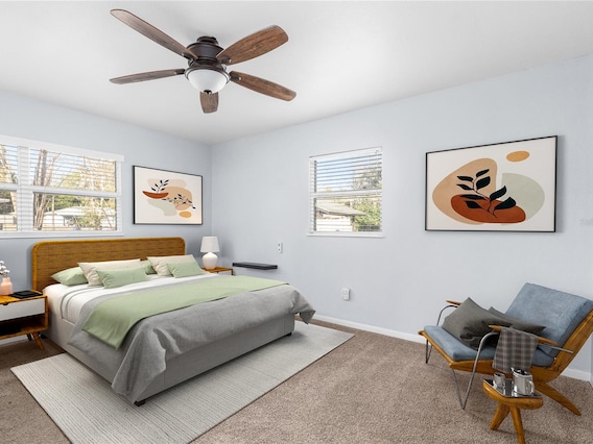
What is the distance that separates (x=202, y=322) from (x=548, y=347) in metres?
2.47

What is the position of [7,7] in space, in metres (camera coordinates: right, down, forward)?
(-1.87, -1.39, 2.02)

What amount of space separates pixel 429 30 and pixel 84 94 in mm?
3359

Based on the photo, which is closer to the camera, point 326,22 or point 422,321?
point 326,22

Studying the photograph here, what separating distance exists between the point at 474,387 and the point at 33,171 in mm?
4849

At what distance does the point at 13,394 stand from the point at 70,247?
1790mm

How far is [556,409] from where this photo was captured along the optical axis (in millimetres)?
2343

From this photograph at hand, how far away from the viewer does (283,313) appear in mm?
3382

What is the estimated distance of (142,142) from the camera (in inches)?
179

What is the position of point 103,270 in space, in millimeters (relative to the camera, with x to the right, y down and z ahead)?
(-2143, 539, 3516)

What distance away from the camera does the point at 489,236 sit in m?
3.18

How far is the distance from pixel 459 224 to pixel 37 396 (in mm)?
3867

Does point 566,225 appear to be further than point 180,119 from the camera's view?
No

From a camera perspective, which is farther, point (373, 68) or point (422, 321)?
point (422, 321)

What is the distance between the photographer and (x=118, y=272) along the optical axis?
3.51 m

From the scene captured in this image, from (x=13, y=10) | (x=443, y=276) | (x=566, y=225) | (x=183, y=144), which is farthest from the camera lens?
(x=183, y=144)

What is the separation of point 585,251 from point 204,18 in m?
3.46

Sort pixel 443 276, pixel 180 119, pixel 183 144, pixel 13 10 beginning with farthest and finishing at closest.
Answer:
pixel 183 144 → pixel 180 119 → pixel 443 276 → pixel 13 10

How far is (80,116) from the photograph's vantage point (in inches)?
153

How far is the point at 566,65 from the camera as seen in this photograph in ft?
9.32

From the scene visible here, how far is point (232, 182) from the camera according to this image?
17.3ft

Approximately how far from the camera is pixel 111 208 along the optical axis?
4.26 meters

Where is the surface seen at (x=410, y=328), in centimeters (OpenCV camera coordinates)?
(125, 117, 362)
